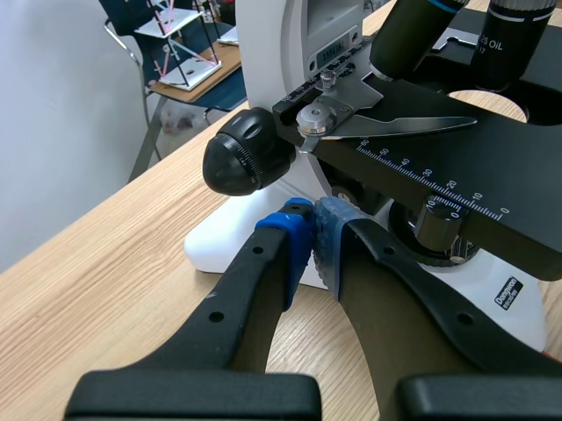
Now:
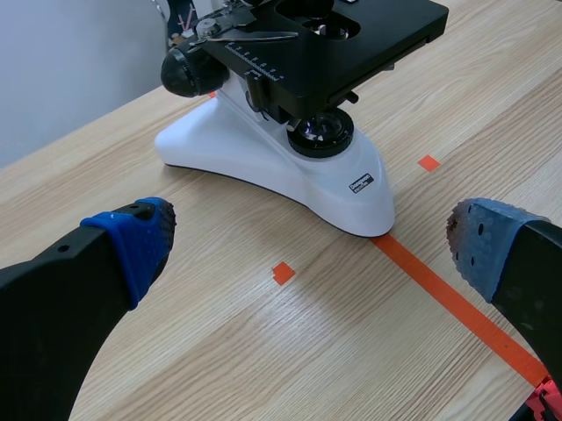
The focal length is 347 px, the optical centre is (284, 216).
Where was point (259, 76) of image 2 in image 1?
[458, 210]
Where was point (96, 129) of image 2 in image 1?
[93, 224]
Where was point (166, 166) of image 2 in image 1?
[199, 272]
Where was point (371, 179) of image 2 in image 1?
[519, 285]
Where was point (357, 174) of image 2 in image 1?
[499, 283]
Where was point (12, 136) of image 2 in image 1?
out of view
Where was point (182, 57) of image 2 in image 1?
[234, 144]
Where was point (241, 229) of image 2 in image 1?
[329, 360]
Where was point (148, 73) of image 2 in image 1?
[125, 123]
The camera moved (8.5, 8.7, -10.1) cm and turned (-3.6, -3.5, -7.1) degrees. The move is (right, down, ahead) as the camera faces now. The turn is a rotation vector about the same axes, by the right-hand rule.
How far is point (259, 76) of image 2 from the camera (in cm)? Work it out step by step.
In image 1: (458, 210)
Lens distortion: small
With the camera's turn undone = (458, 210) rotated by (3.6, 3.5, 7.1) degrees = (486, 211)
Shift in x = 486 - 259 = 227 px
Pixels from centre = 486 - 284 = 202 px
Depth = (focal length * move right - pixels from centre * move ahead) / shift = (347 * 8.5 - 202 * (-10.1)) / 227 = (2949.5 - (-2040.2)) / 227 = 4989.7 / 227 = 22.0 cm
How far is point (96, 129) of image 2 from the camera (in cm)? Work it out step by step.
In image 1: (93, 224)
Lens distortion: small
With the camera's turn undone = (93, 224) rotated by (3.6, 3.5, 7.1) degrees = (121, 181)
Shift in y = 181 - 129 = 52 px
Pixels from centre = 181 - 216 = -35 px
Depth = (focal length * move down - pixels from centre * move ahead) / shift = (347 * 8.7 - (-35) * (-10.1)) / 52 = (3018.9 - 353.5) / 52 = 2665.4 / 52 = 51.3 cm
